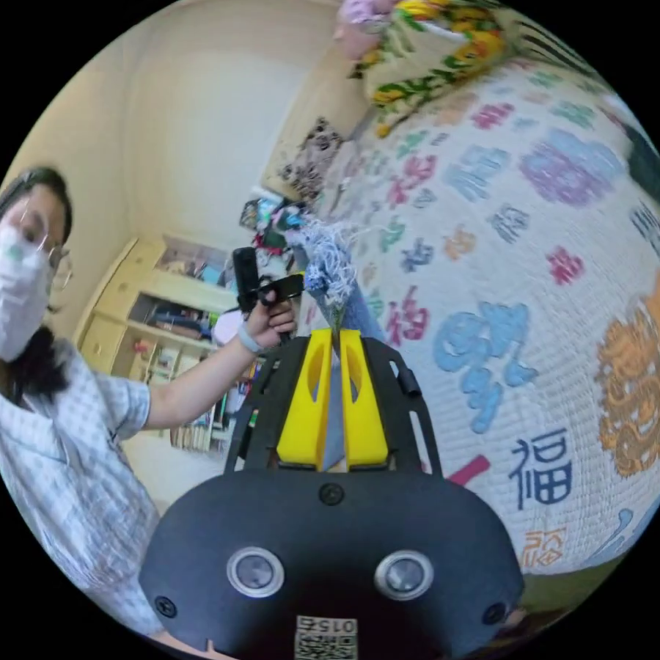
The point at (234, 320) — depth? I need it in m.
about 1.879 metres

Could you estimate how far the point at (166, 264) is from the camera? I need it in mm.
about 2353 millimetres

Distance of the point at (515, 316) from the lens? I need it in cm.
about 18.6 centimetres

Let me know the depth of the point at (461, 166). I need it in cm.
about 29.7 centimetres

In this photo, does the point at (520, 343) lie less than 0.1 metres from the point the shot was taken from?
nope

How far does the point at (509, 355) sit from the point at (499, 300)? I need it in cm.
about 7.5 centimetres

